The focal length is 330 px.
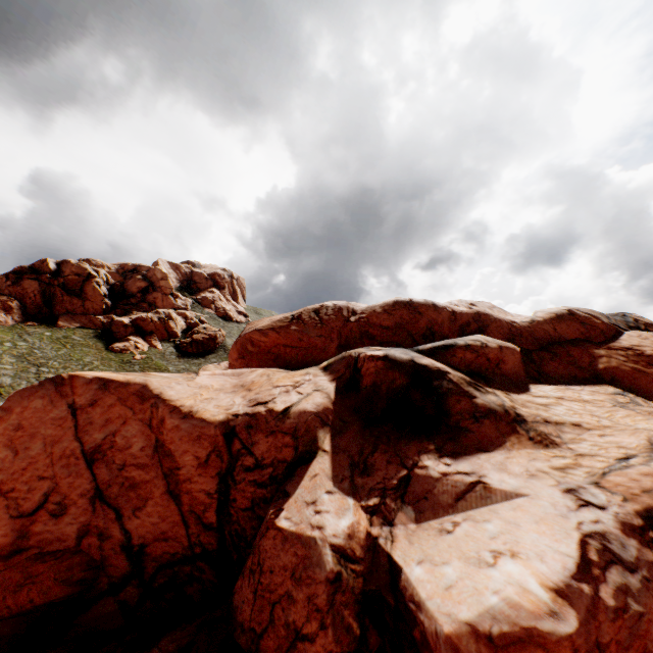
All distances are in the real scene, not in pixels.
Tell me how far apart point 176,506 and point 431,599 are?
11730mm

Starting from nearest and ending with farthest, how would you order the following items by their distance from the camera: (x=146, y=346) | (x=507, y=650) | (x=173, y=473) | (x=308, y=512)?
(x=507, y=650), (x=308, y=512), (x=173, y=473), (x=146, y=346)

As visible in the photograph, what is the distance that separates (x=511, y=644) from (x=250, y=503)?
1036cm

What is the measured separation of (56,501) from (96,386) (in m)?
5.46

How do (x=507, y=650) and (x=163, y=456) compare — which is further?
(x=163, y=456)

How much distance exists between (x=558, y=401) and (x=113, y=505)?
22815 millimetres

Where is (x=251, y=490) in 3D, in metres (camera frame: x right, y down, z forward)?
(-3.34, 7.30, 14.55)

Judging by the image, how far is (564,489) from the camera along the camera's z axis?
36.9 ft

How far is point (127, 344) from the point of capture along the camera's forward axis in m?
54.6

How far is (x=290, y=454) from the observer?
14883 mm

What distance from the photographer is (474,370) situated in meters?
19.6

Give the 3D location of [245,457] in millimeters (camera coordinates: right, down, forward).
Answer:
(-3787, 6121, 15242)

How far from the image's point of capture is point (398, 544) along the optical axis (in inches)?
440

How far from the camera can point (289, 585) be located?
1045 centimetres

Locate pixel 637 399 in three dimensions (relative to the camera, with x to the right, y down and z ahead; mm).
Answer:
(17500, 4109, 18391)

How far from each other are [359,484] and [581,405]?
12.3m

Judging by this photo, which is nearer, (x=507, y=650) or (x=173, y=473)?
(x=507, y=650)

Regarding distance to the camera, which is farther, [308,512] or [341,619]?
[308,512]

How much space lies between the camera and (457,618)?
8.02 m

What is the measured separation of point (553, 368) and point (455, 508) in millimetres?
14764

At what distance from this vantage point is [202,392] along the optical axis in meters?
18.1

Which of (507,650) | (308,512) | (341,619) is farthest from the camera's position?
(308,512)

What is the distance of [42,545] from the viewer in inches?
581
